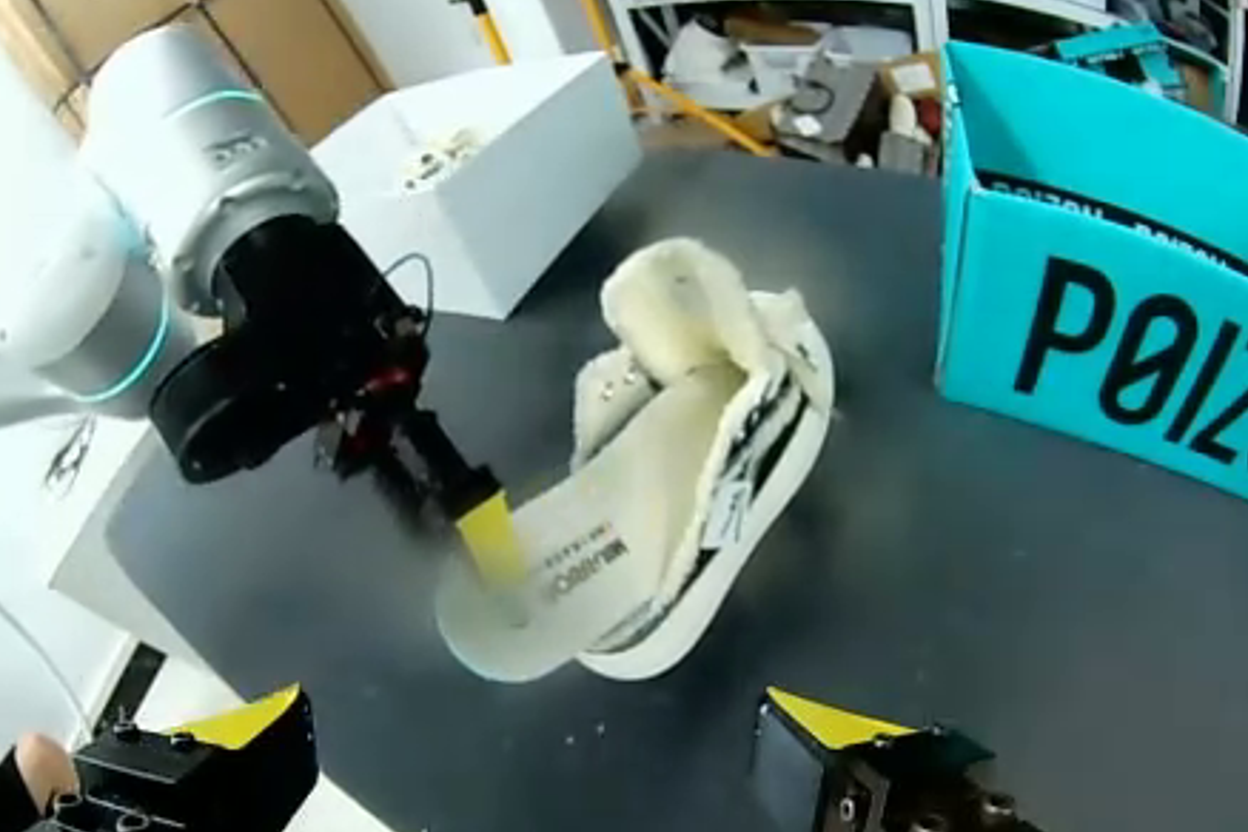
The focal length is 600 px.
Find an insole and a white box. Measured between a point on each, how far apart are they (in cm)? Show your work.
Insole: at (602, 534), depth ≈ 26.5 cm
White box: at (551, 135), depth ≈ 48.4 cm
Gap across the image ≈ 34.5 cm
Depth gap = 48.4 − 26.5 = 21.9 cm
Distance = √(gap across the image² + depth gap²) = √(34.5² + 21.9²) = 40.9 cm
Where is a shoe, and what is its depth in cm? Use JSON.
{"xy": [742, 440], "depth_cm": 27.4}
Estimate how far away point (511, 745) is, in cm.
30.7
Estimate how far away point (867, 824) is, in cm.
6.4
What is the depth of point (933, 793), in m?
0.06
